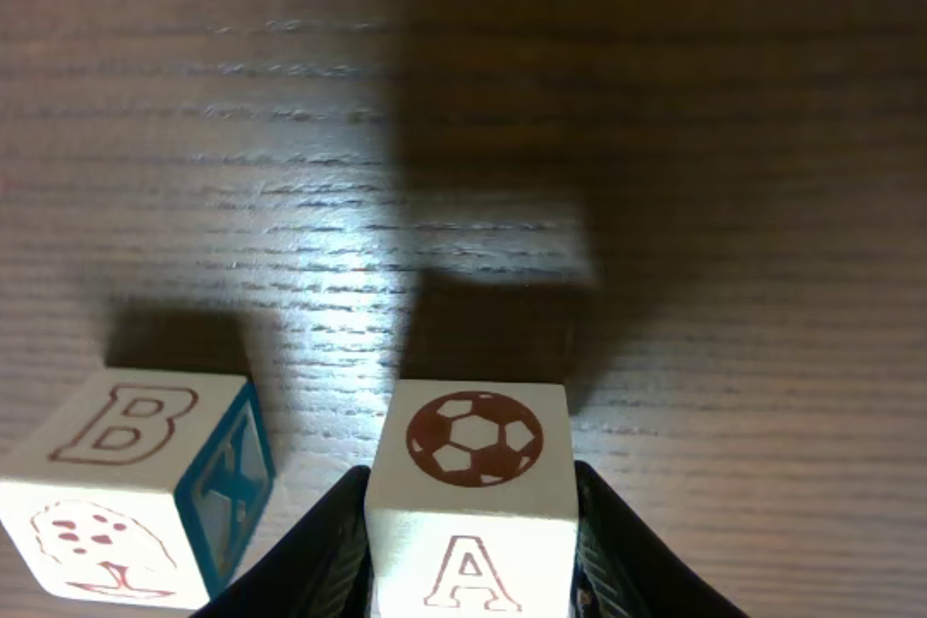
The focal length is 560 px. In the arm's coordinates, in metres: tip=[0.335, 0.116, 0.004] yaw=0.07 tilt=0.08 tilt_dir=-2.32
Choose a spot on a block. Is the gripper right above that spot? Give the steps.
Block: pixel (127, 495)
Where the gripper would land: (459, 511)
Error right in the picture ≈ -0.048 m
Error up in the picture ≈ 0.013 m
Picture right, in the arm's axes = (cos(yaw), sin(yaw)) = (cos(0.07), sin(0.07)) = (0.998, 0.070)
Picture up, in the arm's axes = (-sin(yaw), cos(yaw)) = (-0.070, 0.998)
Move = error right · picture right + error up · picture up = -0.048 · (0.998, 0.070) + 0.013 · (-0.070, 0.998) = (-0.049, 0.010) m
New position = tip + move = (0.335, 0.116) + (-0.049, 0.010) = (0.286, 0.126) m
Distance to move = √((-0.049)² + 0.010²) = 0.050 m
Lined up (within 0.02 m)? 0.050 ≥ 0.02, so no
